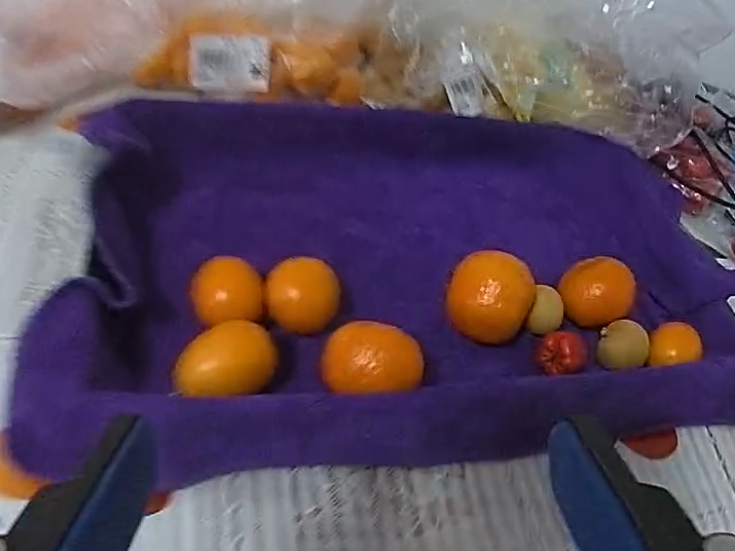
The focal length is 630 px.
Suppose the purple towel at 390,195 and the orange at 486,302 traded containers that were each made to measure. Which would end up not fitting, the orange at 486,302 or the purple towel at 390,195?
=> The purple towel.
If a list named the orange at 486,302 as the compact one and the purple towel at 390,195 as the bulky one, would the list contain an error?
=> No.
